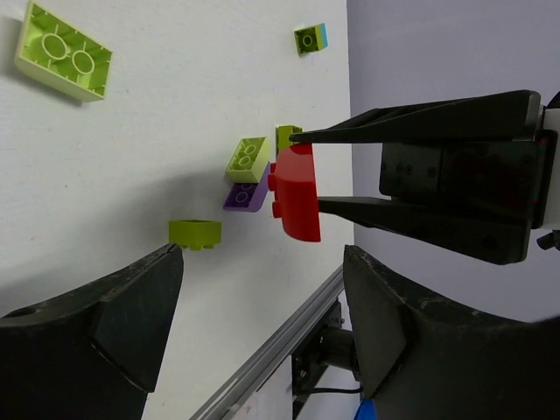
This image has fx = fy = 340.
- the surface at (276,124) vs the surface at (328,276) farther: The surface at (328,276).
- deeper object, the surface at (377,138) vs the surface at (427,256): The surface at (427,256).
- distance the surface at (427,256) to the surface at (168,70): 0.67 m.
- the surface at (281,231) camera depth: 0.46 m.
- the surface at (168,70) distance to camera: 0.28 m.
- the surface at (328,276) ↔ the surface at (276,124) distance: 0.31 m.
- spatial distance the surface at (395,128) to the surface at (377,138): 0.01 m.
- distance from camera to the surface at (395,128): 0.18 m.
